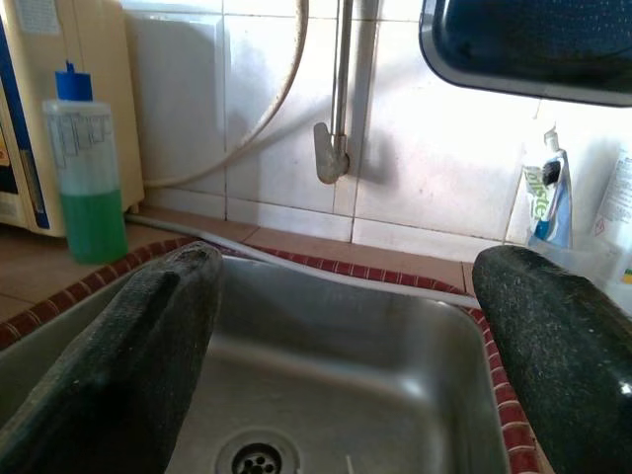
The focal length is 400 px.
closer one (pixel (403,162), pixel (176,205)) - Pixel (403,162)
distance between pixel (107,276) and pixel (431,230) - 390 mm
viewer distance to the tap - 453 mm
